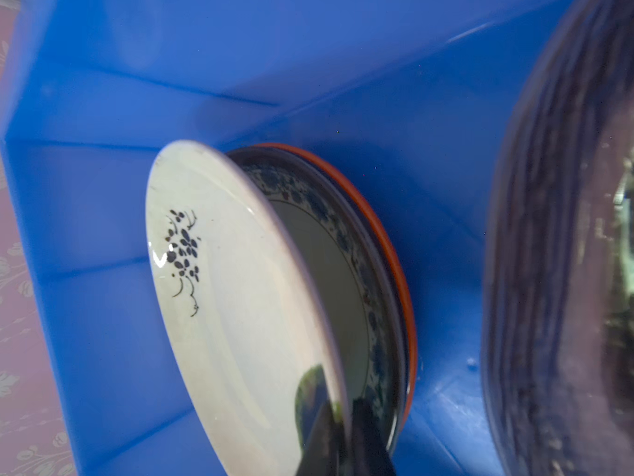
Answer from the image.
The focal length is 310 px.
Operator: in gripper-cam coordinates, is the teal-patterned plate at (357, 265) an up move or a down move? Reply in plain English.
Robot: Needs to go up.
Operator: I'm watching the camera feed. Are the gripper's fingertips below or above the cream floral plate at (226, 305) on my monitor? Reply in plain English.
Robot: The gripper's fingertips appear below the cream floral plate at (226, 305) in the photo.
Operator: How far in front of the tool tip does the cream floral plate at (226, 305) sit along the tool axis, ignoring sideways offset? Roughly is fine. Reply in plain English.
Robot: About 69 mm, forward only.
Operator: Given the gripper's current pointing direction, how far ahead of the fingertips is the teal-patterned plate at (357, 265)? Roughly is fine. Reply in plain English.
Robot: Estimated 33 mm.
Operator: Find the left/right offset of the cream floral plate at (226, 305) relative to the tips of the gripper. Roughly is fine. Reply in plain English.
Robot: 58 mm to the left, approximately.
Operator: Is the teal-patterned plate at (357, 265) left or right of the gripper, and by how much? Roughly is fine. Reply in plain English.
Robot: Just about 7 mm to the right.
